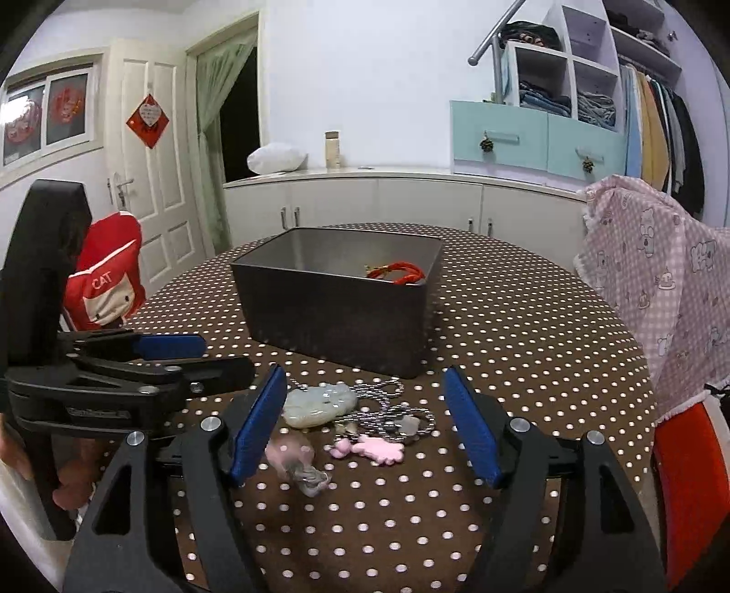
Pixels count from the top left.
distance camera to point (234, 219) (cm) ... 123.4
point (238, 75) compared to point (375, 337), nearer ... point (375, 337)
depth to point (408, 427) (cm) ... 13.5
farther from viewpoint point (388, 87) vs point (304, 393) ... point (388, 87)
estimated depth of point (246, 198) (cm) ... 115.8
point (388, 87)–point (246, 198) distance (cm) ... 90.2
